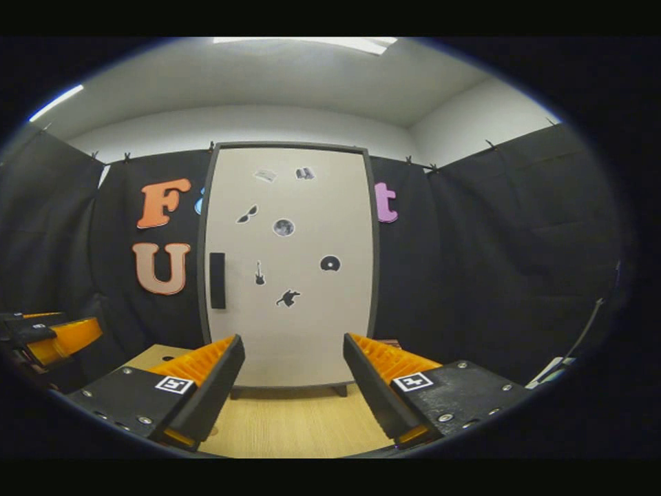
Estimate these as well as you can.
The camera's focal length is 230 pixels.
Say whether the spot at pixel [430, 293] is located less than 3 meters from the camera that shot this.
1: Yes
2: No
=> 1: Yes
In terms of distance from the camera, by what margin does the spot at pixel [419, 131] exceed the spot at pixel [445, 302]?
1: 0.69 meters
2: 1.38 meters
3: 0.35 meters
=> 1: 0.69 meters
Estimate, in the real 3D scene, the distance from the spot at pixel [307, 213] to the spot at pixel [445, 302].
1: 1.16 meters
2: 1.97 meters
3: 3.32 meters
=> 1: 1.16 meters
